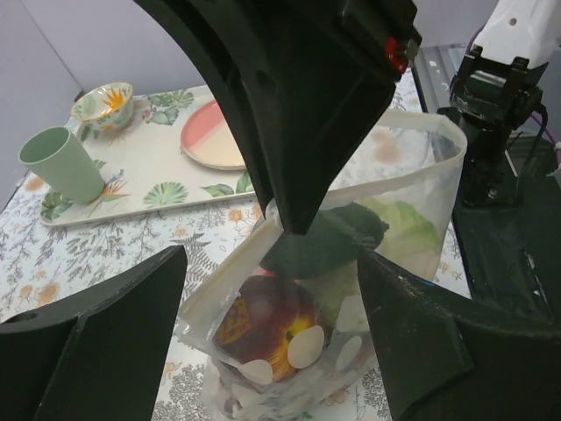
### Can you tell how far the bag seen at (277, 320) is from the camera?
A: 361 millimetres
B: 93 millimetres
C: 183 millimetres
C

